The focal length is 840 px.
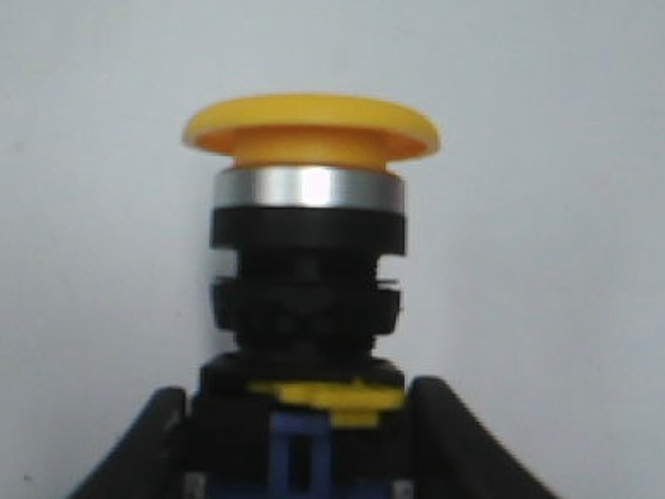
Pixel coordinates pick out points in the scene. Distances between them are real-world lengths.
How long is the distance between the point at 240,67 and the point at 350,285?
7.9 centimetres

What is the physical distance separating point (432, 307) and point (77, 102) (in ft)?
0.264

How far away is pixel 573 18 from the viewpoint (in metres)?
0.178

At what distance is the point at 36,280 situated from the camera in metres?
0.156

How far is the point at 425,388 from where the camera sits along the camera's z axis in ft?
0.365

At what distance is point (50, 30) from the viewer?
16.0 cm

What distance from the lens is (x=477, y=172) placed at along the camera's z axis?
0.564 feet

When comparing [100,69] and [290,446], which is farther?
[100,69]

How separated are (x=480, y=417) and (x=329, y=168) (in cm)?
8.7

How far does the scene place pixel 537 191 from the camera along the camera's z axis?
174 millimetres

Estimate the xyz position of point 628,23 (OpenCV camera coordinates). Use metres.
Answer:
(0.063, -0.048, 0.179)

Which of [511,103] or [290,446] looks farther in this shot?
[511,103]

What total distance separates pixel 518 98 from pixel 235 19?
2.37 inches

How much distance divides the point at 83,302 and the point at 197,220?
0.026 metres

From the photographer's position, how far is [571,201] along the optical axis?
175mm

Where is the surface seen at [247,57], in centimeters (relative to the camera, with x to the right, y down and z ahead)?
(-1.7, -3.8, 16.6)

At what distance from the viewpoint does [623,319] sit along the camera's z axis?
0.574 feet

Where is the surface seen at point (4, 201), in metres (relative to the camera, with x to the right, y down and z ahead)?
(-0.062, -0.009, 0.156)

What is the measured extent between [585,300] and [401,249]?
0.082m

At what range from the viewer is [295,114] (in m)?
0.096
